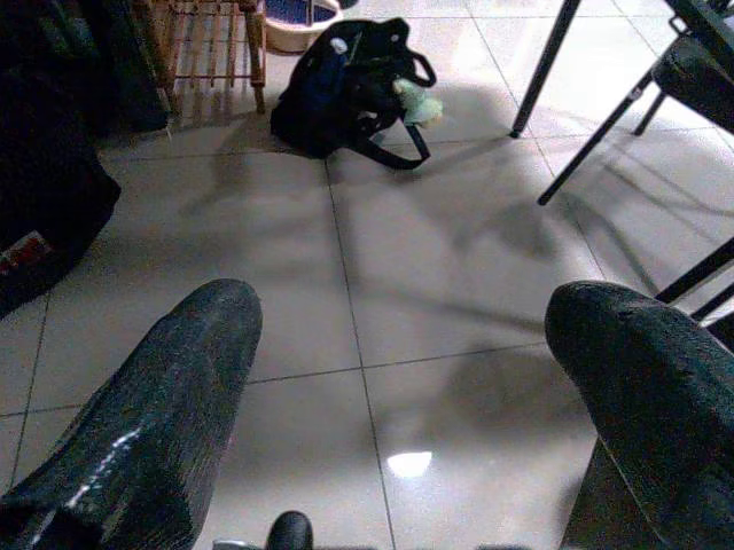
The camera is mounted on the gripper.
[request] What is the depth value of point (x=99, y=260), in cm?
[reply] 87.9cm.
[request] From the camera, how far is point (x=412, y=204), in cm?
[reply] 102.8cm.
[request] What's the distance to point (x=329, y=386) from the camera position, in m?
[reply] 0.816m.
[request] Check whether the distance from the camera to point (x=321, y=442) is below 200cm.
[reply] Yes.
